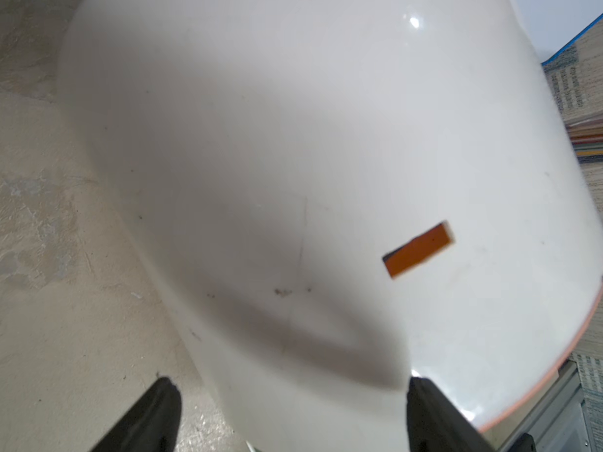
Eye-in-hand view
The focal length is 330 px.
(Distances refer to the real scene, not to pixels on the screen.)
**Length of the straight line joining the spot at pixel (469, 423) and the spot at pixel (412, 340)?**
3 cm.

**The spot at pixel (469, 423) and the spot at pixel (364, 342): which one is nearer to the camera?
(A) the spot at pixel (364, 342) (B) the spot at pixel (469, 423)**
B

**Camera distance of the spot at pixel (400, 273)?
(A) 10 cm (B) 5 cm (C) 21 cm**
A

